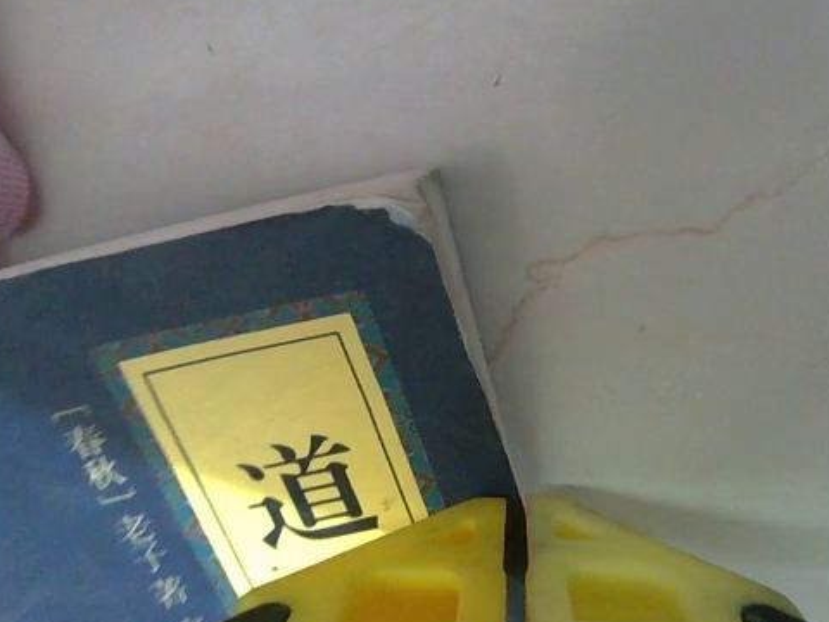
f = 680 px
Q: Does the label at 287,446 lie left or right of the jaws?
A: left
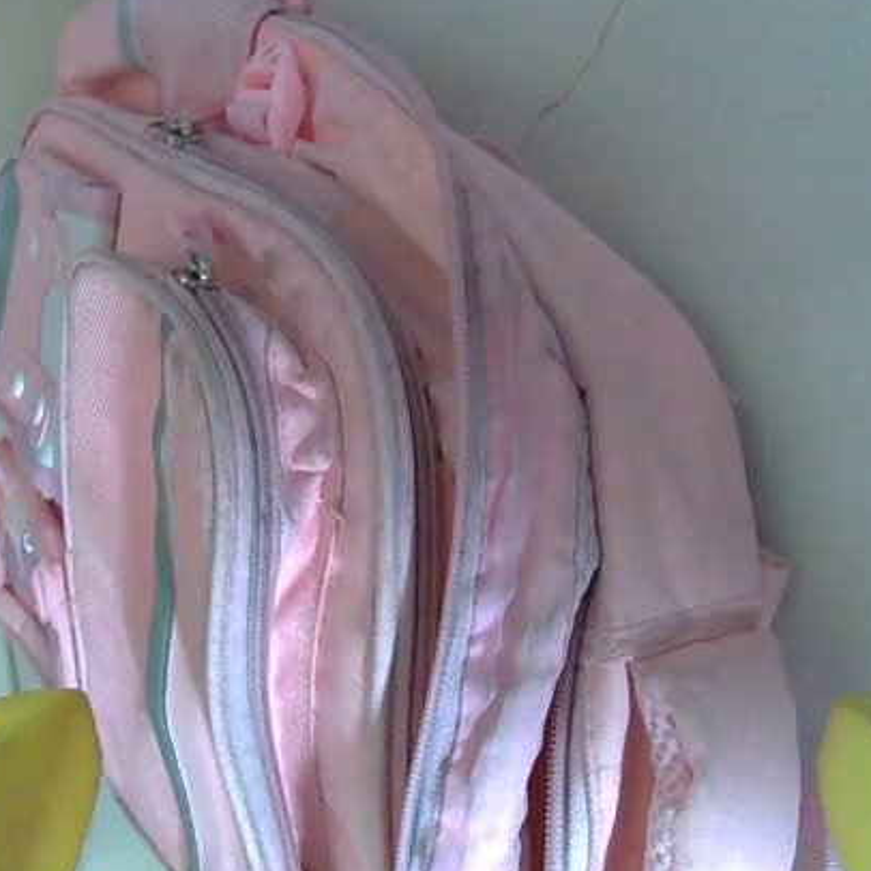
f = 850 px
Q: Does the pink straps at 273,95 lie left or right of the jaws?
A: left
